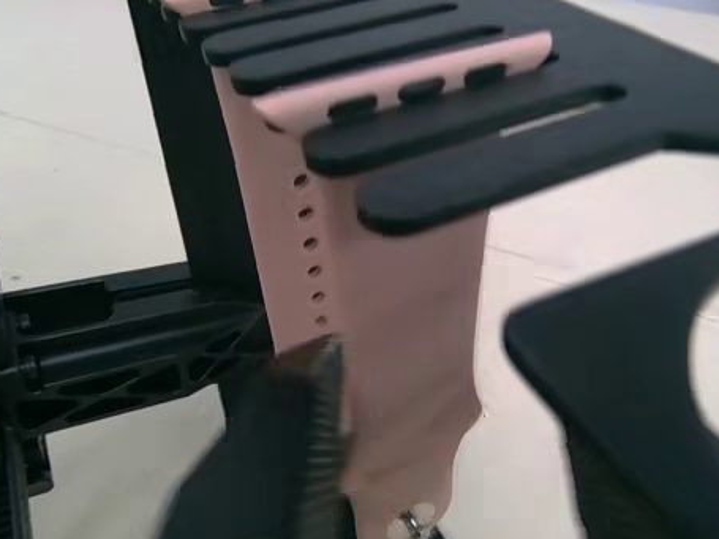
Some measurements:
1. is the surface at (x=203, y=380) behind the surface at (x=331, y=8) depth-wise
Yes.
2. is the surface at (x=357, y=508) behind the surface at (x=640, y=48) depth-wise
Yes.
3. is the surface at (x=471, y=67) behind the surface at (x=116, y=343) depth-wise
No.
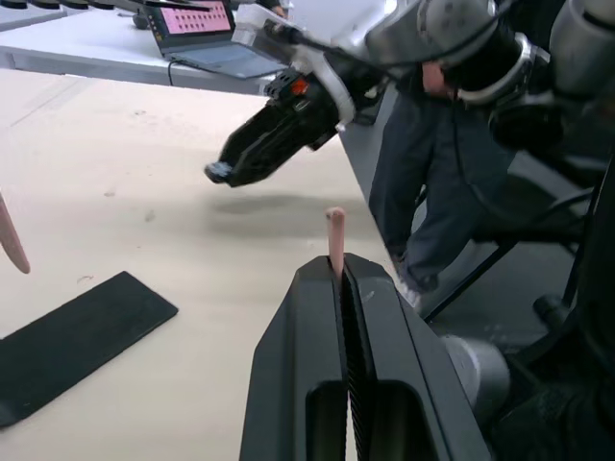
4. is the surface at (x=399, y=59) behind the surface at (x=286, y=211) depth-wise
No.
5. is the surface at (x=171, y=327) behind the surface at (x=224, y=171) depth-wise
No.
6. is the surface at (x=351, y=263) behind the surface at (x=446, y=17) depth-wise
No.
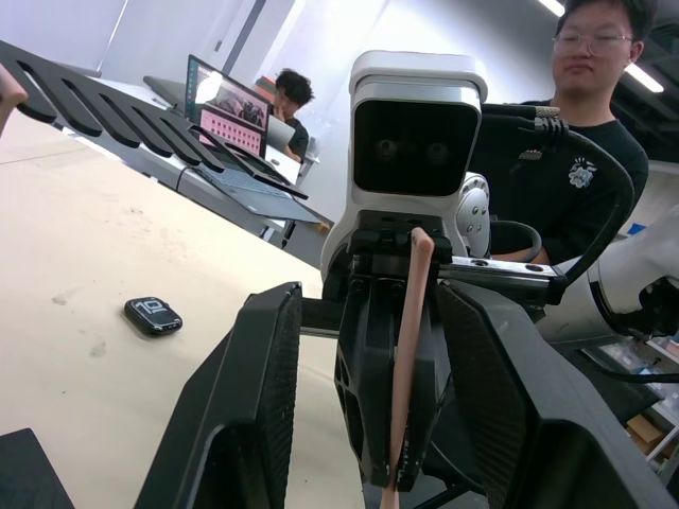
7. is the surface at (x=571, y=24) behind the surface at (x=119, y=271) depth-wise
Yes.
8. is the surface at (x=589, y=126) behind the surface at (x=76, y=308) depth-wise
Yes.
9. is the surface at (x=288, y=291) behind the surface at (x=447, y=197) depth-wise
No.
